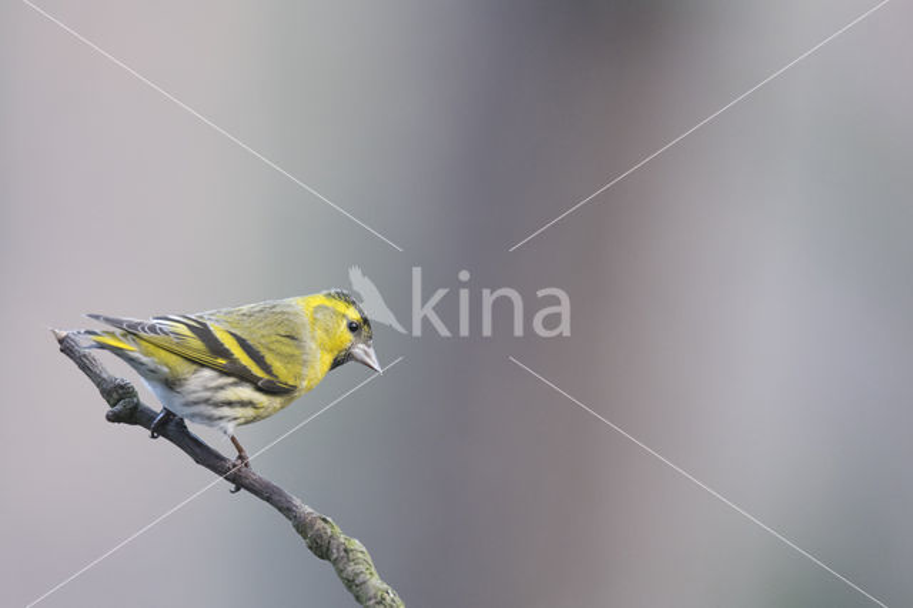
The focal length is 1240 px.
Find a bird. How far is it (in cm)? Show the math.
Location: (237, 356)
Endpoints: (80, 344), (371, 341)
Size in the image = sqrt((371 - 80)^2 + (344 - 341)^2) = 291 px
Physical size ≈ 9.8 cm
Distance from the camera = focal length * physical size / size in the image = 1240 * 9.8 / 291 = 41.8 cm
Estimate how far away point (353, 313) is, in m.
0.419
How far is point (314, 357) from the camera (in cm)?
44.0
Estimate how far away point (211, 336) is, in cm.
40.8
